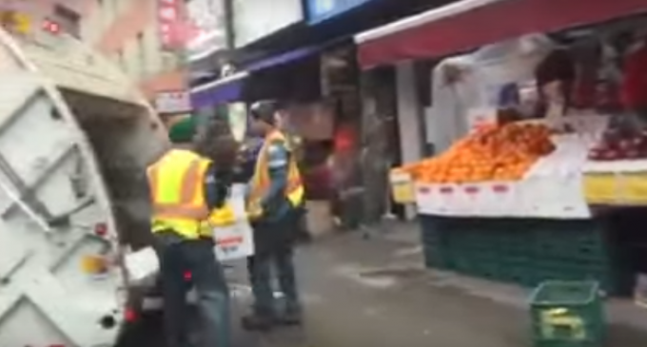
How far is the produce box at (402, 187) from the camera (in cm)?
1160.9
